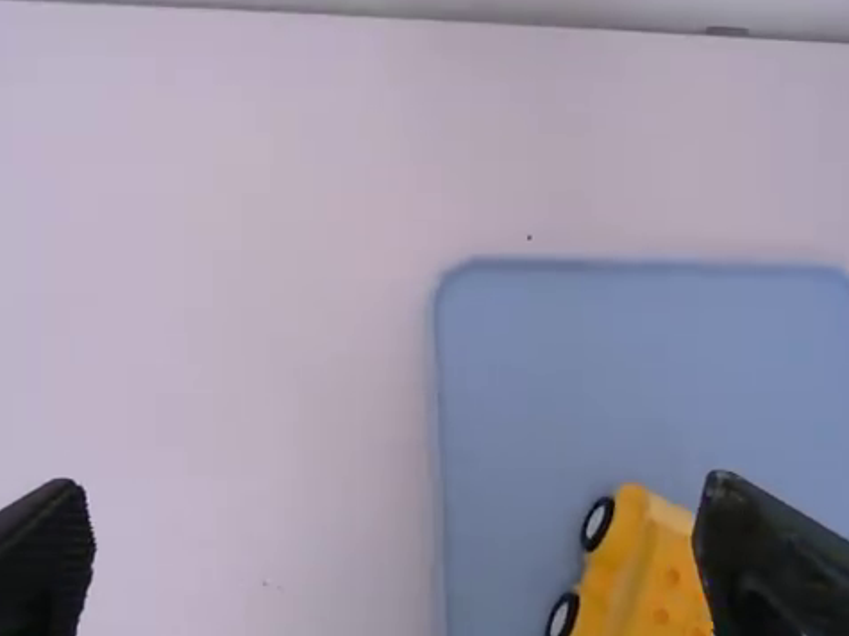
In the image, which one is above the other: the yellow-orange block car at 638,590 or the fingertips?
The fingertips.
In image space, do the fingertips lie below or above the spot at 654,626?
Above.
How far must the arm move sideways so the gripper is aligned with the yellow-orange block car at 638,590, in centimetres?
Right 10.6 centimetres.
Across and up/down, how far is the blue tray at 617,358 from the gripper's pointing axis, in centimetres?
Right 12.8 centimetres; down 14.9 centimetres.
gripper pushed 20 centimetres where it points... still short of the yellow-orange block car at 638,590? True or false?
False.
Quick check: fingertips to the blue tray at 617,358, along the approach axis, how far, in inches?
10.2 inches.
